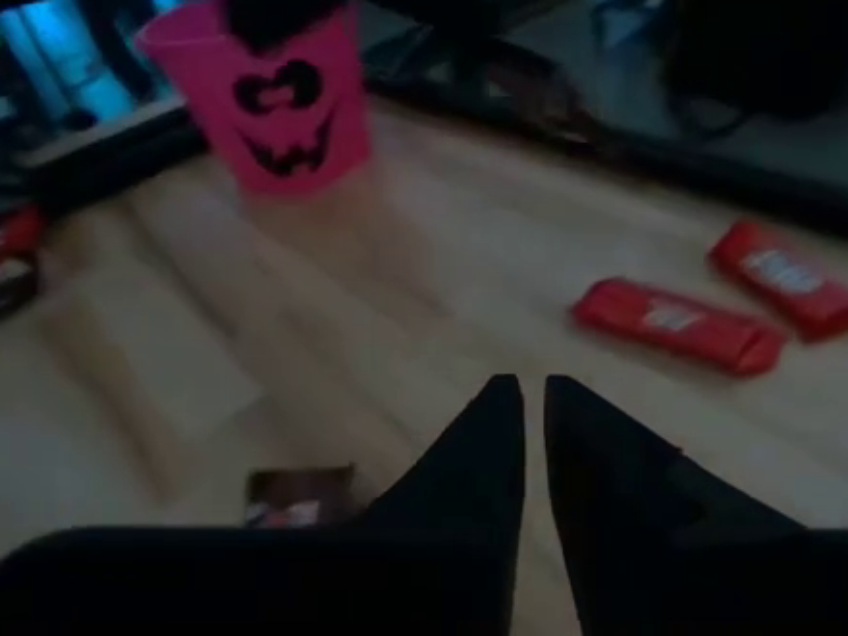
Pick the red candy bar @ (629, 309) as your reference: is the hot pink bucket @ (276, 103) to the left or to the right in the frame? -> left
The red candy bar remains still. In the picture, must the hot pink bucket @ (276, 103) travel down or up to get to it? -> down
